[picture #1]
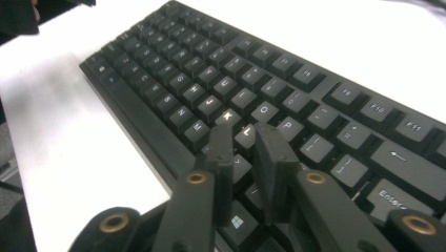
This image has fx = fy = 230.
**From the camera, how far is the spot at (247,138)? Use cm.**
13.6

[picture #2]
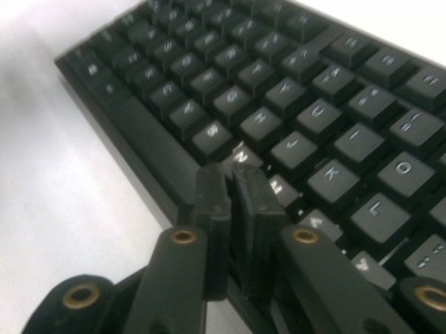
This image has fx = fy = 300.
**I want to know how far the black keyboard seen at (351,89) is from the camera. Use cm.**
13.2

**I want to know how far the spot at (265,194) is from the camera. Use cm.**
8.0

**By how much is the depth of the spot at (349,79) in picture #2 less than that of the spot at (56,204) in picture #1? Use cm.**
3.2

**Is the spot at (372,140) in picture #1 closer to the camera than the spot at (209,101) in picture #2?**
Yep

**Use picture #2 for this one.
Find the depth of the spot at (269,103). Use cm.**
13.6

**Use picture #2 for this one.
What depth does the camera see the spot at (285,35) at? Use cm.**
16.2

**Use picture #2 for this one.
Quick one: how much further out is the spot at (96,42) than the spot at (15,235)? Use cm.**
4.3

